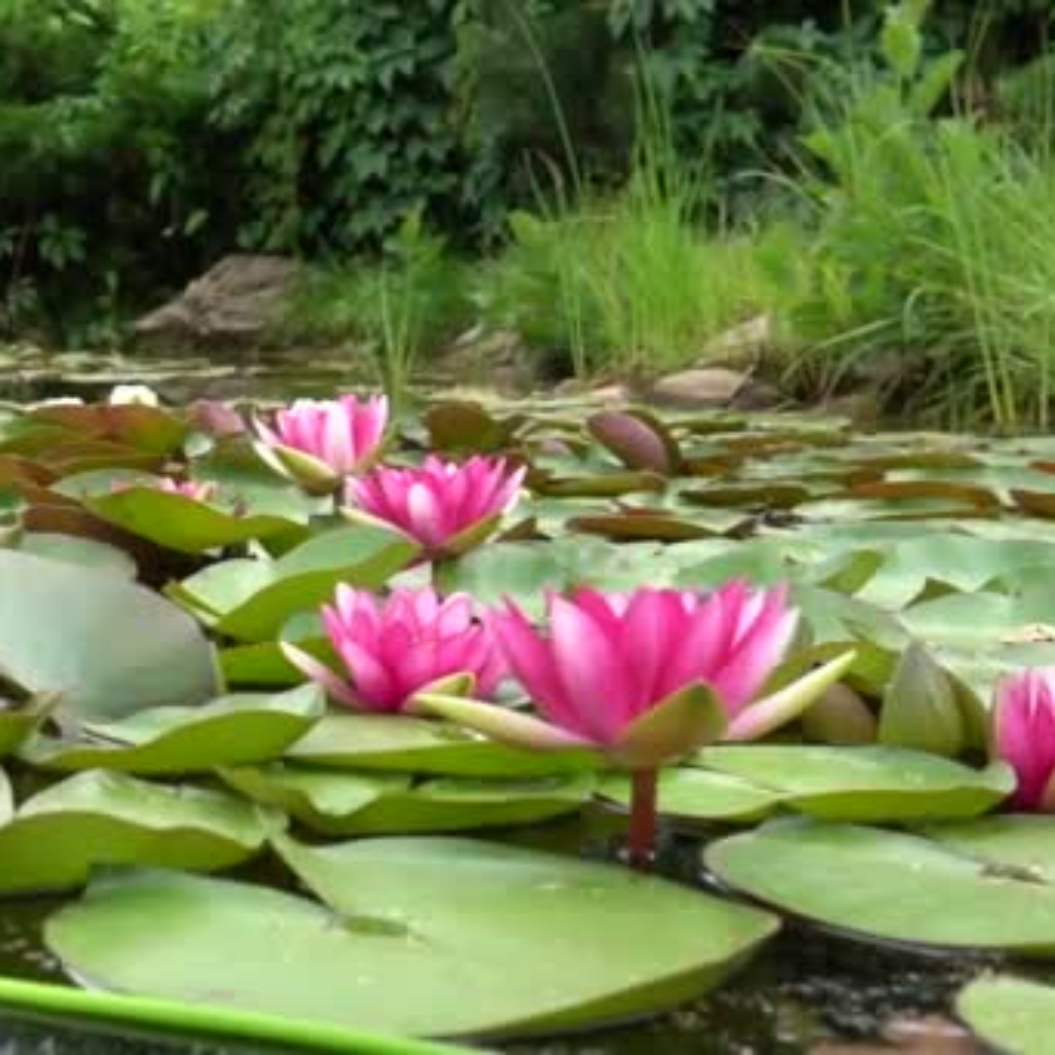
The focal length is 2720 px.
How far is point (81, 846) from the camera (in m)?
0.871
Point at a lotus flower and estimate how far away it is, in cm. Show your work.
Position in the image: (649, 674)
Endpoints: (427, 701), (846, 658)
Apparent span = √((846 - 427)² + (701 - 658)²) = 421 px
True span ≈ 13.6 cm
Distance from the camera = focal length × true span / apparent span = 2720 × 13.6 / 421 = 87.9 cm
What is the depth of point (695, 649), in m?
0.879
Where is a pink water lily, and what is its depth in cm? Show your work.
Position in the image: (402, 649)
Endpoints: (285, 652), (495, 643)
Apparent span = √((495 - 285)² + (652 - 643)²) = 210 px
True span ≈ 8.0 cm
Distance from the camera = focal length × true span / apparent span = 2720 × 8.0 / 210 = 103.6 cm
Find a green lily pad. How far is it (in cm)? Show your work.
Position in the image: (414, 939)
Endpoints: (44, 933), (760, 939)
Apparent span = √((760 - 44)² + (939 - 933)²) = 716 px
True span ≈ 21.6 cm
Distance from the camera = focal length × true span / apparent span = 2720 × 21.6 / 716 = 82.1 cm
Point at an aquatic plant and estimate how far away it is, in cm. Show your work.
Position in the image: (439, 501)
Endpoints: (343, 510), (516, 498)
Apparent span = √((516 - 343)² + (510 - 498)²) = 173 px
True span ≈ 8.5 cm
Distance from the camera = focal length × true span / apparent span = 2720 × 8.5 / 173 = 133.6 cm
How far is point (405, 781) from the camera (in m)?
0.961
